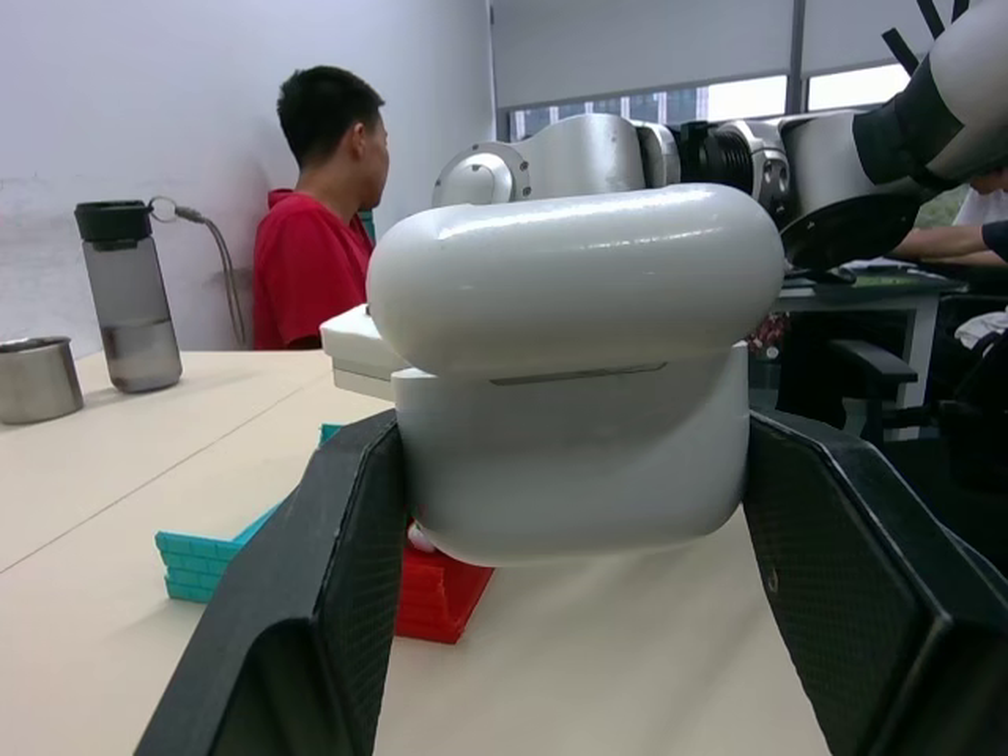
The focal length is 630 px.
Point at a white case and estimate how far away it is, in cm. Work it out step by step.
Location: (569, 364)
Endpoints: (566, 197), (600, 553)
Size in the image = sqrt((600 - 566)^2 + (553 - 197)^2) = 358 px
True size: about 4.9 cm
Depth = focal length * true size / size in the image = 630 * 4.9 / 358 = 8.6 cm
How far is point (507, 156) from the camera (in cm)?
27.9
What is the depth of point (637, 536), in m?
0.088
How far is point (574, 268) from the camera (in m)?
0.074
